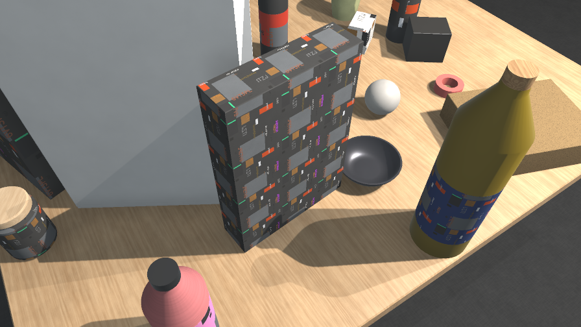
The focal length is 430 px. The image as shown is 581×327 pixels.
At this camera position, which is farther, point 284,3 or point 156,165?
point 284,3

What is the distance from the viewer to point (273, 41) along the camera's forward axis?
898 mm

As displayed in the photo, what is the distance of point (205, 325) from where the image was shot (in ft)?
1.57

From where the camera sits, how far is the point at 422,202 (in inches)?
23.82

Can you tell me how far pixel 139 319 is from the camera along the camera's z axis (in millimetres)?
575

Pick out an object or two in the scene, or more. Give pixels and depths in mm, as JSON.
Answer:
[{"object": "bowl", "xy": [371, 161], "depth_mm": 753}, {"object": "bottle", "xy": [176, 296], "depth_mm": 430}, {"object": "box", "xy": [426, 39], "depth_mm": 900}]

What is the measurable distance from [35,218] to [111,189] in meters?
0.11

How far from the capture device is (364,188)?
720mm

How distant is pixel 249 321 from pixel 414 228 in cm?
27.4

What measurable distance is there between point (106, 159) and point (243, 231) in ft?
0.71

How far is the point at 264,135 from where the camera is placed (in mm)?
492

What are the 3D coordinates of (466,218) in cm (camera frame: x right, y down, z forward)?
(22.7, 7.1, 55.5)

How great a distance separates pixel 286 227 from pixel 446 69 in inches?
20.70

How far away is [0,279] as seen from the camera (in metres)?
1.40

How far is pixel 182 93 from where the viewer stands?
51.9 cm

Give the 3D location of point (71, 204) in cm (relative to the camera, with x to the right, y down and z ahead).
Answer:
(-35.1, 6.6, 69.3)

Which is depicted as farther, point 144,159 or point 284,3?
point 284,3

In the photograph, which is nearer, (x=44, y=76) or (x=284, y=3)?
(x=44, y=76)
